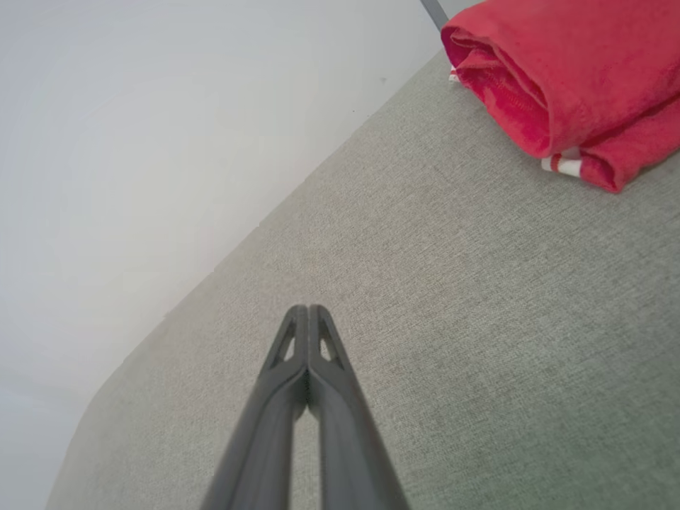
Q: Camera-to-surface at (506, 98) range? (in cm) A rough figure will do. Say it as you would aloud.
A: Twenty-one centimetres
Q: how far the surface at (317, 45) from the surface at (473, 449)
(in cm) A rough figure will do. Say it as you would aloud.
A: Fifty-four centimetres
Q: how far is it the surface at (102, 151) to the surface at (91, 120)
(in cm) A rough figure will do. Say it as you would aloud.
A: Five centimetres
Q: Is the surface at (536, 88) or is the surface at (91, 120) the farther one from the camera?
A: The surface at (91, 120)
